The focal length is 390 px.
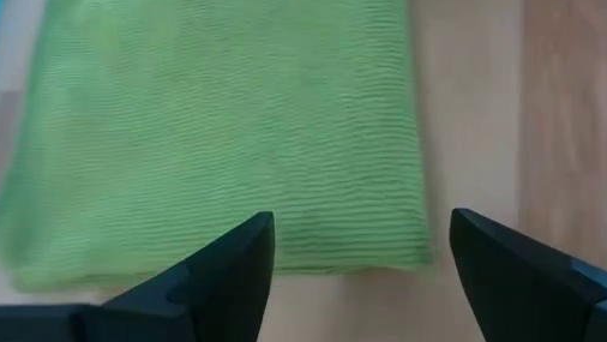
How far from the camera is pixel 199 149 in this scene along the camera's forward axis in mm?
161

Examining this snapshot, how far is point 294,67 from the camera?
0.154m

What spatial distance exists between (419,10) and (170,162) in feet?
0.386

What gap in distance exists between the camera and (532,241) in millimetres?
81

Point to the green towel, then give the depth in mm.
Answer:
(226,109), 161 mm

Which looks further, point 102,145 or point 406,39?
point 102,145

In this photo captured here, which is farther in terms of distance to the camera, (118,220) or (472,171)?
(118,220)

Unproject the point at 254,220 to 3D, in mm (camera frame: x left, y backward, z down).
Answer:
(12, -99, 12)

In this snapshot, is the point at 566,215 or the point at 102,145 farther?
the point at 102,145

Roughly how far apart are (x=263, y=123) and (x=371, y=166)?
1.86 inches

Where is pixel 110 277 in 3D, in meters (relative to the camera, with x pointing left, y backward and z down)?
(0.079, -0.164, 0.044)

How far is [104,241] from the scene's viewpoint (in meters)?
0.165

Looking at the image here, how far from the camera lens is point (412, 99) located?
0.442ft

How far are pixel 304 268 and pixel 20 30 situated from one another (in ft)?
0.837

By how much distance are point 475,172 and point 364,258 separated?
0.047 metres

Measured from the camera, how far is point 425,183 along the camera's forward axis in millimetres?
131

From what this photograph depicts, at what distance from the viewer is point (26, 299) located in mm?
197

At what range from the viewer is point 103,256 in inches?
6.44
